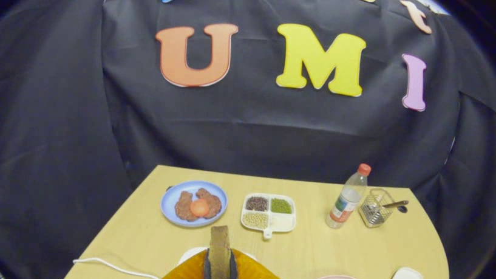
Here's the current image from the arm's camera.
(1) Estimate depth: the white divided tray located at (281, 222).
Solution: Around 52.6 cm
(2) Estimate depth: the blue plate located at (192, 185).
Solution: Around 65.9 cm
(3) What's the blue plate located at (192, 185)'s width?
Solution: Around 20.8 cm
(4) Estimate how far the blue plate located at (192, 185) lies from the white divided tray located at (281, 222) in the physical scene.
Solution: Around 32.4 cm
